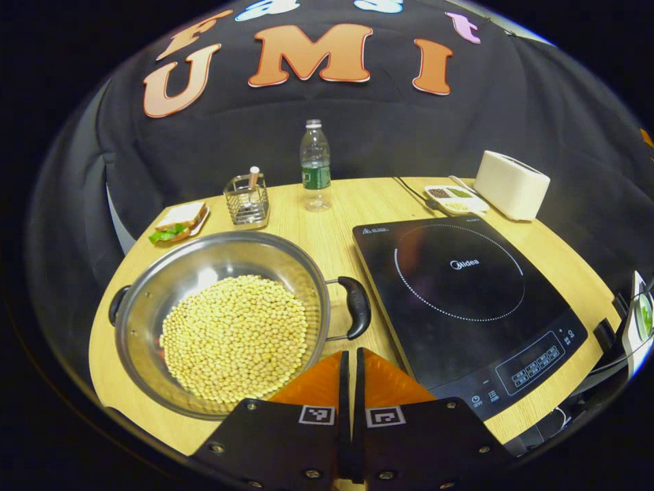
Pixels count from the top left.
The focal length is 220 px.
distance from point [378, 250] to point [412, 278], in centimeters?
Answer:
About 6.7 centimeters
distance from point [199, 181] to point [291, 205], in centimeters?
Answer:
About 44.6 centimeters
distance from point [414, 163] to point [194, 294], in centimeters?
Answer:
About 74.9 centimeters
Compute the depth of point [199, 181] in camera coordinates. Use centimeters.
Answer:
About 67.6 centimeters
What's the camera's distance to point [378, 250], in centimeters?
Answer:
About 28.6 centimeters
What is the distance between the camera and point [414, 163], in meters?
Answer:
About 0.660 meters
